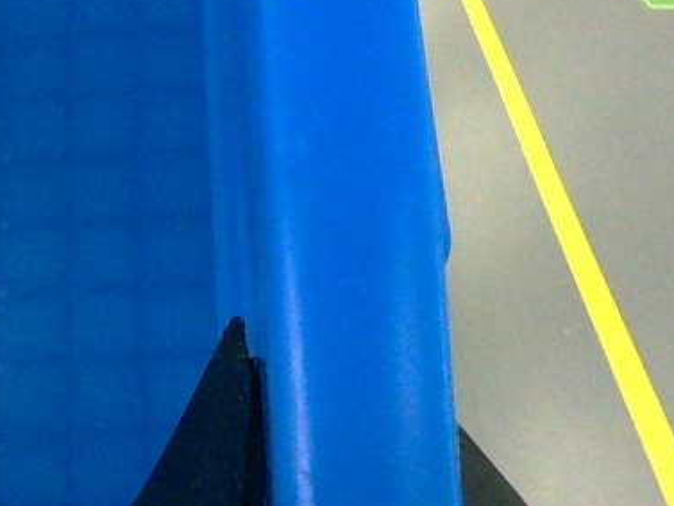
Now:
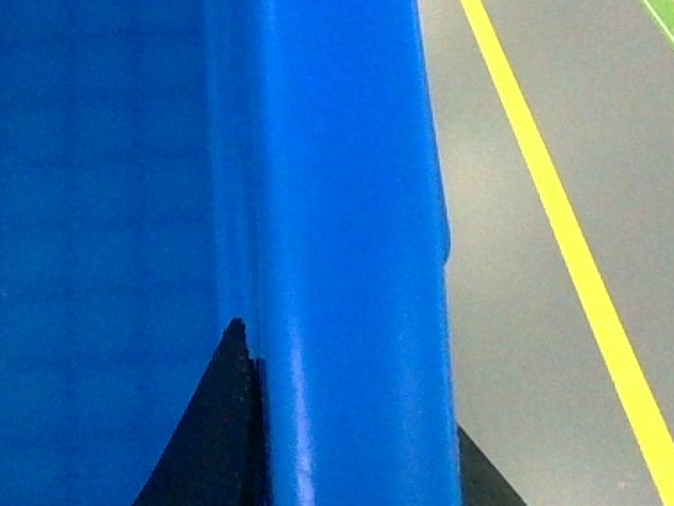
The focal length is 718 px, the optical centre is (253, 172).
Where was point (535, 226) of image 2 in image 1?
[503, 143]
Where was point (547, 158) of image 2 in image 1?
[516, 87]
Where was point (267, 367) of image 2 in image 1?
on the gripper
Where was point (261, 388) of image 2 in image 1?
on the gripper
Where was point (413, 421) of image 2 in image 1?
on the gripper
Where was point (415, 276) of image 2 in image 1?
on the gripper
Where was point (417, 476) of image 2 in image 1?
on the gripper
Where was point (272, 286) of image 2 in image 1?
on the gripper
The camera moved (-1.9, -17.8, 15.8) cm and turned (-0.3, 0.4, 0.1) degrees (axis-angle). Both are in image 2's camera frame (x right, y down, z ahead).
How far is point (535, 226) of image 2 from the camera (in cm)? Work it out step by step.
In image 1: (503, 143)
Lens distortion: small
Without the rotation = (503, 143) rotated by (0.3, -0.4, -0.1) degrees = (497, 139)
Disparity in y = 139 - 226 = -87 px
Pixels from centre = 139 - 172 = -33 px
Depth = (focal length * move down - pixels from centre * move ahead) / disparity = (718 * (-17.8) - (-33) * 15.8) / (-87) = (-12780.4 - (-521.4)) / (-87) = -12259 / (-87) = 140.9 cm
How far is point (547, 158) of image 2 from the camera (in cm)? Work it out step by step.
In image 1: (516, 87)
Lens distortion: small
Without the rotation = (516, 87) rotated by (0.3, -0.4, -0.1) degrees = (510, 83)
Disparity in y = 83 - 158 = -75 px
Pixels from centre = 83 - 172 = -89 px
Depth = (focal length * move down - pixels from centre * move ahead) / disparity = (718 * (-17.8) - (-89) * 15.8) / (-75) = (-12780.4 - (-1406.2)) / (-75) = -11374.2 / (-75) = 151.7 cm
